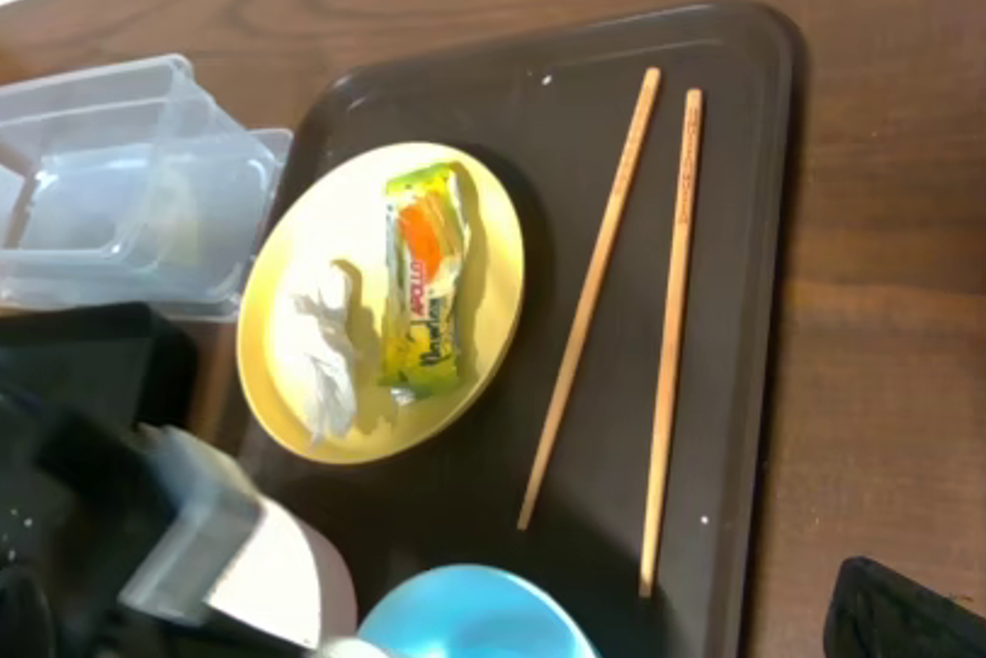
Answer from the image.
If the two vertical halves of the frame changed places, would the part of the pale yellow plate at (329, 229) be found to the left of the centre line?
no

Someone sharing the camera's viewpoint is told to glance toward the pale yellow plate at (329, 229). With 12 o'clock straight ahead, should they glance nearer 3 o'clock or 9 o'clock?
9 o'clock

